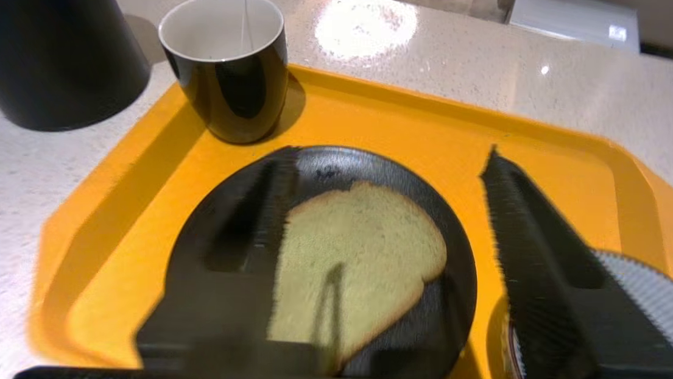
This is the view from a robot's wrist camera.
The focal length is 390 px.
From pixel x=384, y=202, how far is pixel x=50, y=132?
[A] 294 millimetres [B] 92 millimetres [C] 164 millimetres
[A]
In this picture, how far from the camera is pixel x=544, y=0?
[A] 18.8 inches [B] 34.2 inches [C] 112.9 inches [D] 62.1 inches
[D]
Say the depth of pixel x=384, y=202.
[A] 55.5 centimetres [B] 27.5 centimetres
[B]
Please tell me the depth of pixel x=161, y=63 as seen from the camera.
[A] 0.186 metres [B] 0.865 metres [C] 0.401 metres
[C]
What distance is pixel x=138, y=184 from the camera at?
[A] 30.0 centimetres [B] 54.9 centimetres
[A]
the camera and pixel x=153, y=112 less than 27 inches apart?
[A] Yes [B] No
[A]
